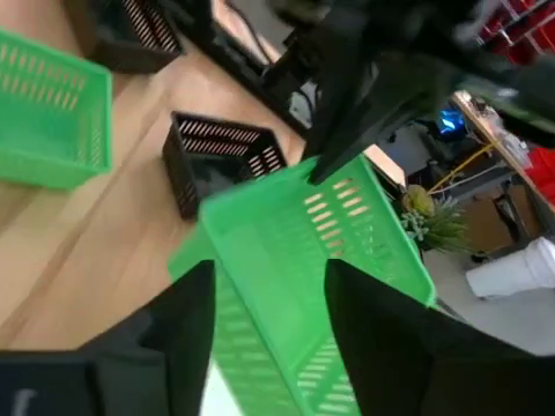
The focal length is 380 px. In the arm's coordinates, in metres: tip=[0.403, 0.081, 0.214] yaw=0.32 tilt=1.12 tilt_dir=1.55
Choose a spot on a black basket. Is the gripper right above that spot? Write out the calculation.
Black basket: pixel (221, 151)
Spot straight below the gripper: (66, 400)
Offset right in the image: about 0.101 m
Offset up in the image: about 0.279 m
Image right, in the arm's axes = (cos(yaw), sin(yaw)) = (cos(0.32), sin(0.32)) = (0.949, 0.315)
Image up, in the arm's axes = (-sin(yaw), cos(yaw)) = (-0.315, 0.949)
Move = offset right * image right + offset up * image up = 0.101 * (0.949, 0.315) + 0.279 * (-0.315, 0.949) = (0.008, 0.297) m
New position = tip + move = (0.403, 0.081) + (0.008, 0.297) = (0.411, 0.378) m
Distance to move = sqrt(0.008^2 + 0.297^2) = 0.297 m
Lined up (within 0.02 m)? 0.297 >= 0.02, so no
